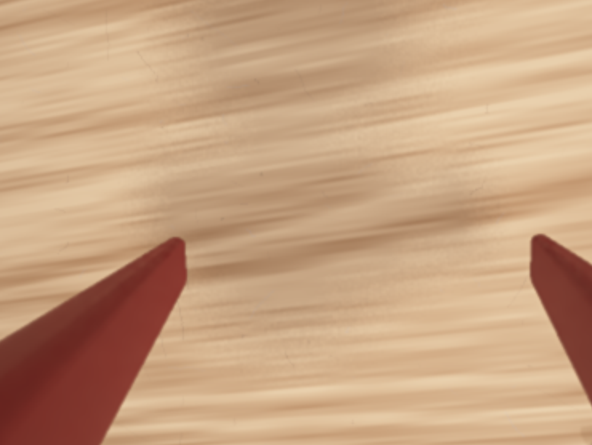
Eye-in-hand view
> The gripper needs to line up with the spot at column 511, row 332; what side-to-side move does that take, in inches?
Should be 2.2 inches right.
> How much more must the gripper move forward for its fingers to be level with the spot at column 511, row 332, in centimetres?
Around 12.5 centimetres to go.
